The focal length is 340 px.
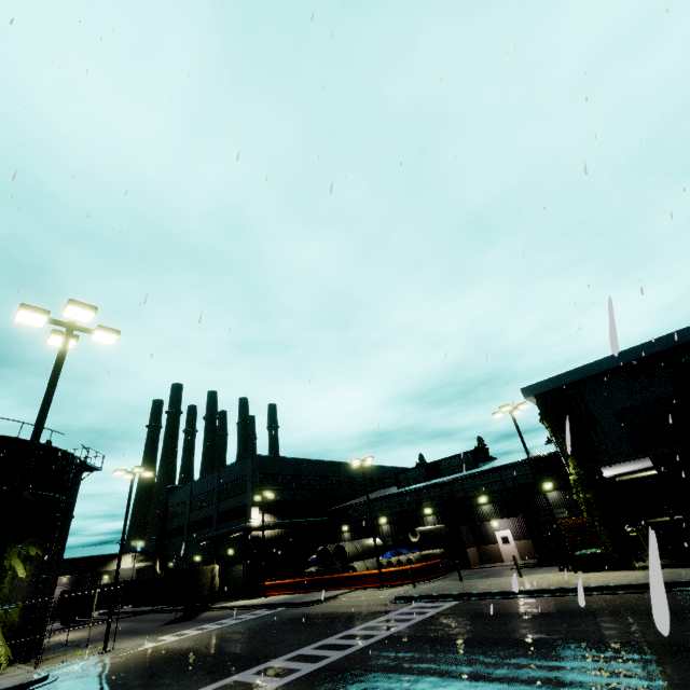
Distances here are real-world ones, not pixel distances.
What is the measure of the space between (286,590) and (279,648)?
2279cm

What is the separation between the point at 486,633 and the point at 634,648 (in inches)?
187

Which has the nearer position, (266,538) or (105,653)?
(105,653)

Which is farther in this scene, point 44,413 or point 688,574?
point 688,574

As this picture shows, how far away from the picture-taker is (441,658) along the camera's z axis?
1052cm

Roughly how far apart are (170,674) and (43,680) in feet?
23.3

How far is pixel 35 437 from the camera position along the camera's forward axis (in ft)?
28.0

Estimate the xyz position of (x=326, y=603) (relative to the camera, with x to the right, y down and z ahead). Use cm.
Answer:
(-142, 1939, 2591)

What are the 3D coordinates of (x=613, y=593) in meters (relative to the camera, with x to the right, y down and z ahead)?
(11.46, 10.59, 14.70)

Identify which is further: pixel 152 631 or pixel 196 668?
pixel 152 631

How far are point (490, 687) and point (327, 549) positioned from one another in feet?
101

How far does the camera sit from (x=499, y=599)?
1730 centimetres

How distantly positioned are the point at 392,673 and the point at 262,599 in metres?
28.4

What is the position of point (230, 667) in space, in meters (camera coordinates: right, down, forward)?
(-4.37, 12.30, 13.14)

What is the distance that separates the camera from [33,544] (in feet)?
72.3

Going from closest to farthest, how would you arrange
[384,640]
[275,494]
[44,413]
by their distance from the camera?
[44,413]
[384,640]
[275,494]

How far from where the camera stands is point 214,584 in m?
37.0

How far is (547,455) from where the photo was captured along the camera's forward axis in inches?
1180

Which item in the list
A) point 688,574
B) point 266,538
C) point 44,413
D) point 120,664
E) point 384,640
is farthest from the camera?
point 266,538

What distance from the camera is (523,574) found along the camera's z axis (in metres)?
23.5

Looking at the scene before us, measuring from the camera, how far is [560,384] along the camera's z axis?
2197cm

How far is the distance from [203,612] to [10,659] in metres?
15.9

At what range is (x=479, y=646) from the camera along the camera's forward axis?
36.2 ft
